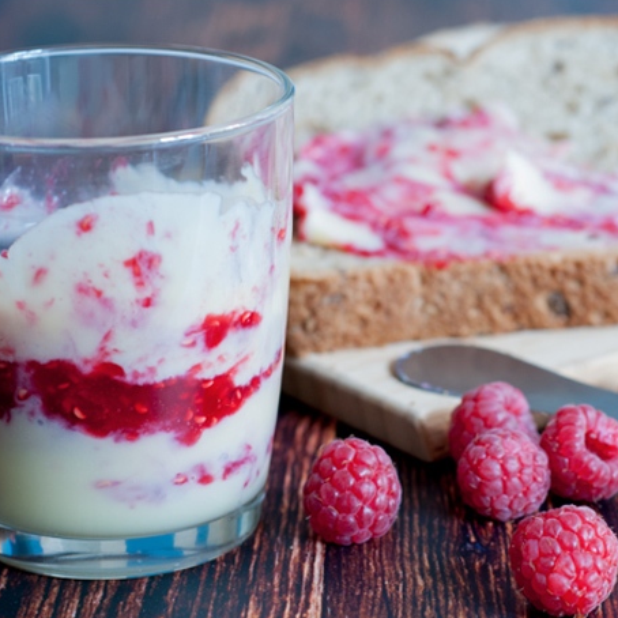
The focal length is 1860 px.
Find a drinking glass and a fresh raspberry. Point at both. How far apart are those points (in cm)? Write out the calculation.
Drinking glass: at (104, 296), depth: about 29.6 cm
Fresh raspberry: at (565, 560), depth: about 30.4 cm
Gap in the image plane: about 8.6 cm
Depth gap = 30.4 - 29.6 = 0.8 cm
Total distance = sqrt(gap in the image plane^2 + depth gap^2) = sqrt(8.6^2 + 0.8^2) = 8.6 cm
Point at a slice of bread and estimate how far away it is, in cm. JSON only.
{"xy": [594, 134], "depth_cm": 45.8}
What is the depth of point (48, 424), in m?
0.305
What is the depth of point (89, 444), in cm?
30.6
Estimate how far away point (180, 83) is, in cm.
33.6
